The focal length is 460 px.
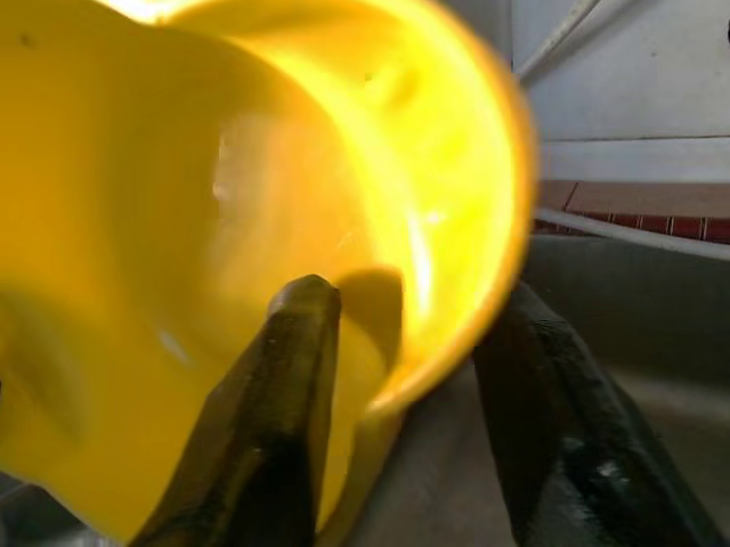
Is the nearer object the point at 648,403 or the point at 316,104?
the point at 316,104

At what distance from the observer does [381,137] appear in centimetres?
9.1

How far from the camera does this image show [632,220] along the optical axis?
1.114 ft

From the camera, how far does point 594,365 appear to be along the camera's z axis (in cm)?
6.6

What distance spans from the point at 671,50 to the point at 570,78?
69mm

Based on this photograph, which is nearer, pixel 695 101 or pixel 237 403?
pixel 237 403

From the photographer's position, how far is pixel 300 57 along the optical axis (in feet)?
0.28

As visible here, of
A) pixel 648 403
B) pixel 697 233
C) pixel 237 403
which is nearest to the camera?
pixel 237 403

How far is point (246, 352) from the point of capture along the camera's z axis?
0.07m

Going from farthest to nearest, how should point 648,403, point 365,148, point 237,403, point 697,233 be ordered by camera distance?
point 648,403 > point 697,233 > point 365,148 > point 237,403

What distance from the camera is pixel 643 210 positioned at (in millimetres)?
349

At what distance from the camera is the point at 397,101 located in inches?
3.11

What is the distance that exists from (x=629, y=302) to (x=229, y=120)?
1.103 ft

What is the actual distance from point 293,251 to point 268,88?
0.123ft

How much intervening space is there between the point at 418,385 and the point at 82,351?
0.09 m

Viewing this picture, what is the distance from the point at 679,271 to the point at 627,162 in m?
0.12

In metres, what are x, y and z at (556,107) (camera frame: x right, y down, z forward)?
(0.167, -0.136, 0.391)

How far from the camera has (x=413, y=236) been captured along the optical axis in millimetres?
86

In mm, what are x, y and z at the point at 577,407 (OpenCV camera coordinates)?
(28, 18, 58)

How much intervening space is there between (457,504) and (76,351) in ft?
1.00

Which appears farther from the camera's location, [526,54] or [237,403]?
[526,54]

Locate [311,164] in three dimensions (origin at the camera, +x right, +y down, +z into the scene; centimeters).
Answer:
(-1.2, -2.3, 10.7)

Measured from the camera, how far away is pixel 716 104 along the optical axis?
0.34m
